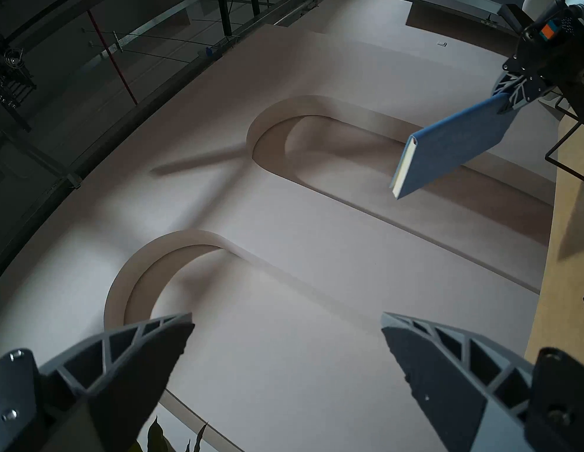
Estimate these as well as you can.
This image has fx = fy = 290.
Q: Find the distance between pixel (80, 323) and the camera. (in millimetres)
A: 1306mm
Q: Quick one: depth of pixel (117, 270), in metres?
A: 1.450m
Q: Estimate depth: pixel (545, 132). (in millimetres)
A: 1696mm
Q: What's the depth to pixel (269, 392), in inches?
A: 50.3in
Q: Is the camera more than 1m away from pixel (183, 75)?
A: Yes
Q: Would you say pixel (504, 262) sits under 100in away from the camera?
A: Yes
